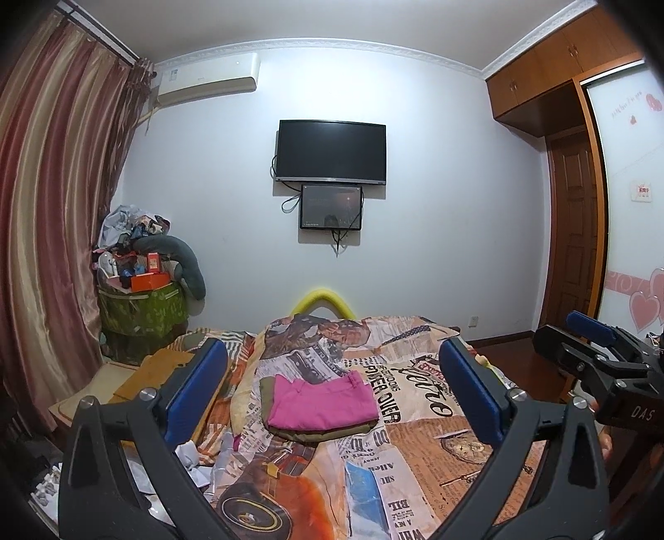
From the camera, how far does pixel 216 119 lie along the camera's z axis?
1.523 metres

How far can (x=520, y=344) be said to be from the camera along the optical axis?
1900 millimetres

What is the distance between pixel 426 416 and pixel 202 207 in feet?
5.823

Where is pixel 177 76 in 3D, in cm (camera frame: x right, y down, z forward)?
(-121.7, -149.6, 128.4)

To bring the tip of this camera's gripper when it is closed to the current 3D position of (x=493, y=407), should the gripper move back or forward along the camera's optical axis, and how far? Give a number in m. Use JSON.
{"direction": "back", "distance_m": 0.063}

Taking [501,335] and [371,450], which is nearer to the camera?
[371,450]

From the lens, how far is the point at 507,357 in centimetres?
172.2

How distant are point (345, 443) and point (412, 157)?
1.781m

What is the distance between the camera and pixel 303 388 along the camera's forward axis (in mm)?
624

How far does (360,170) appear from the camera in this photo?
1590mm

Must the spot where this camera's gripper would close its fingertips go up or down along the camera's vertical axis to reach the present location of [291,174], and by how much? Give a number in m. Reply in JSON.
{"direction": "up", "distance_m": 0.635}

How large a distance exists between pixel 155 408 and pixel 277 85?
204.7cm

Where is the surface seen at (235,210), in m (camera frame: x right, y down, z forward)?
(-0.673, -0.391, 1.635)

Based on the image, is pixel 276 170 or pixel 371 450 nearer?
pixel 371 450

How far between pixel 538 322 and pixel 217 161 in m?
3.195

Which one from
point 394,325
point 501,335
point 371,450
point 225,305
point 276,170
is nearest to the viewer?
point 371,450

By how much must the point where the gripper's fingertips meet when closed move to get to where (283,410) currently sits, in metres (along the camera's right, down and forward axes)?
(-0.118, 0.302, 0.399)

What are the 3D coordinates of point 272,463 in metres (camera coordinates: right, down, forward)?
(-0.123, 0.391, 0.389)

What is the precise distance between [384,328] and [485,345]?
1594mm

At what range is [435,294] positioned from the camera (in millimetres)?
1844

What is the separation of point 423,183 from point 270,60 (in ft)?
5.097

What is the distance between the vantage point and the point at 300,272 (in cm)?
173.0

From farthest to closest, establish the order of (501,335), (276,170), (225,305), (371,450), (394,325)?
(501,335)
(225,305)
(276,170)
(394,325)
(371,450)

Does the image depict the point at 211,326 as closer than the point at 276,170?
No

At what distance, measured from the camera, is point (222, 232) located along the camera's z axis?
1645 millimetres

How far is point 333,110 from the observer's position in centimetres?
157.8

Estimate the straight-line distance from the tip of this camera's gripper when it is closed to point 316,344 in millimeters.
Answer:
804
